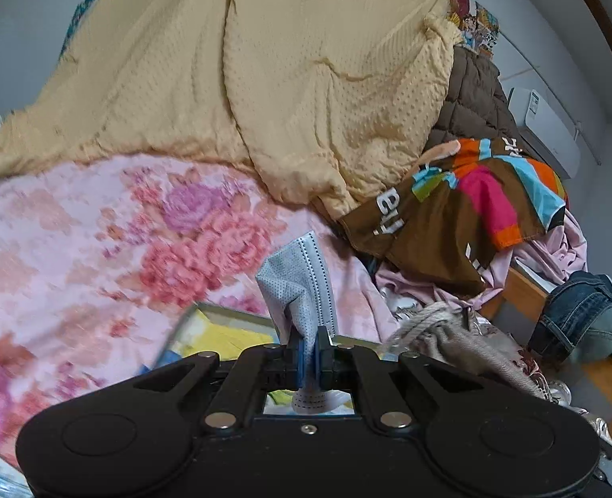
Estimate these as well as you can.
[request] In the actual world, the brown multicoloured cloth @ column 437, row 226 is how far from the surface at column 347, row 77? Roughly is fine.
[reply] ~58 cm
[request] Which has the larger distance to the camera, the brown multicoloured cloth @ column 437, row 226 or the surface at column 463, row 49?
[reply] The surface at column 463, row 49
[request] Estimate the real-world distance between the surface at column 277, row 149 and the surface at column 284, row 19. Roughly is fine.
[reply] ~52 cm
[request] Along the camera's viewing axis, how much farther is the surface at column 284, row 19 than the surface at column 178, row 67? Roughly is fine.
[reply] ~12 cm
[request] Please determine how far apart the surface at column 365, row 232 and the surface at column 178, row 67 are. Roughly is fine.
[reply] ~64 cm
